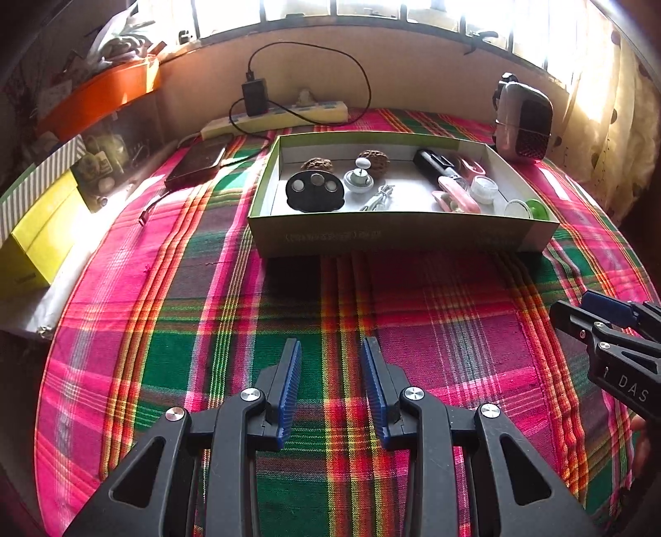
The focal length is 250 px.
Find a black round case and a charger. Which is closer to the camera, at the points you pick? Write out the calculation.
Black round case: pixel (315, 191), depth: about 18.8 cm
Charger: pixel (255, 97), depth: about 33.4 cm
Depths: 18.8 < 33.4
Closer: black round case
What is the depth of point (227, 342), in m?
0.13
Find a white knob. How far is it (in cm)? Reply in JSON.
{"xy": [358, 179], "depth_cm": 20.0}
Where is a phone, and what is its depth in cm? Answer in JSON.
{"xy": [200, 163], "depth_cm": 26.2}
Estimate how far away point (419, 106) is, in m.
0.44
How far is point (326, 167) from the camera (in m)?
0.21
